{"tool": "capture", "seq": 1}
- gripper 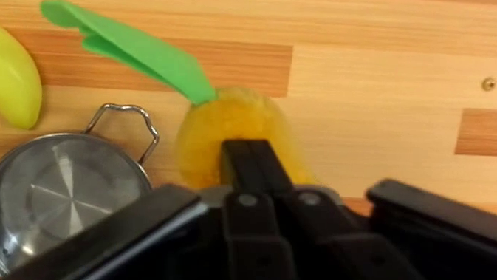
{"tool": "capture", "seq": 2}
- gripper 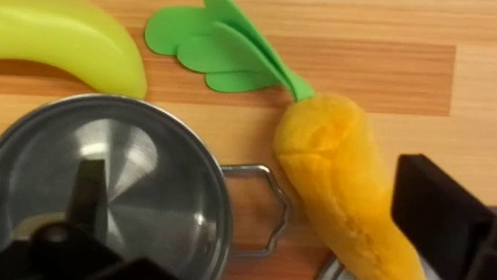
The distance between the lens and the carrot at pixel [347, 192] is 0.208 metres.
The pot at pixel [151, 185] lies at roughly 0.212 metres from the camera.
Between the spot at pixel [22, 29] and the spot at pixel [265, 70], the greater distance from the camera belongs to the spot at pixel [265, 70].
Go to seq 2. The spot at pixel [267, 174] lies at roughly 0.245 metres from the camera.
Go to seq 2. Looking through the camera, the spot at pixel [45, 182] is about 0.208 metres away.
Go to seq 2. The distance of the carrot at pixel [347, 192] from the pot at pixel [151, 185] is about 0.074 metres.
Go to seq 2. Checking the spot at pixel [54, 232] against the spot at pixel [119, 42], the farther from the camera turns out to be the spot at pixel [119, 42].
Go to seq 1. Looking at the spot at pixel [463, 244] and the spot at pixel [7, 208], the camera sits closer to the spot at pixel [463, 244].
